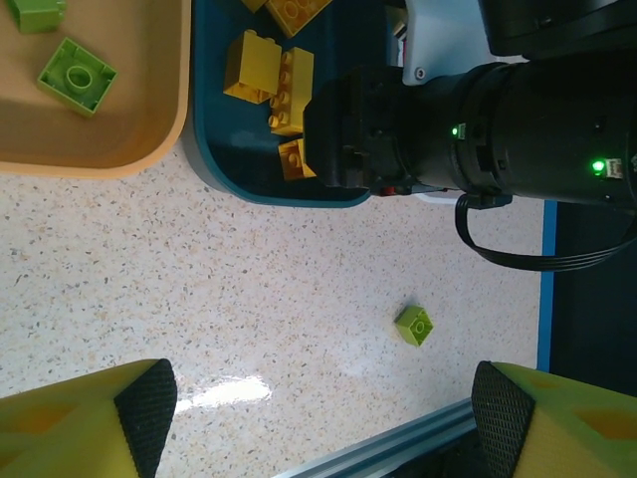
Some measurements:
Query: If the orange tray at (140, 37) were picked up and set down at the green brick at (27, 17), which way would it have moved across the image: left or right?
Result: left
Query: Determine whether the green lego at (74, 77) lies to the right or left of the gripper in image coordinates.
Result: left
